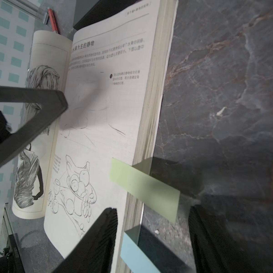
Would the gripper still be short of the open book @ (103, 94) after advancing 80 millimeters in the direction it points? yes
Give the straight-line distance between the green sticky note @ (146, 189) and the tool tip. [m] ~0.022 meters
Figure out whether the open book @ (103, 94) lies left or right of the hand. left
